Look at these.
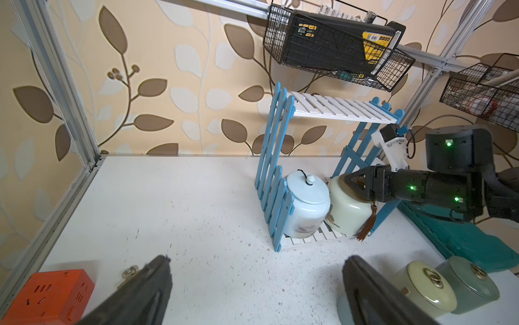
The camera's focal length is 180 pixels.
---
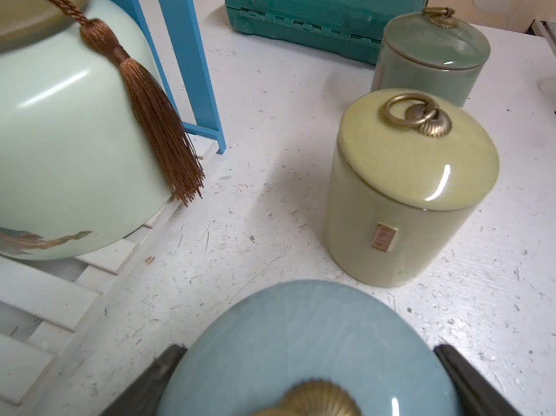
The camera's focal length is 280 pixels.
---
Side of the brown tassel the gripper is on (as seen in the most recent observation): right
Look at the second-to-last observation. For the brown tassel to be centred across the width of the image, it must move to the left.
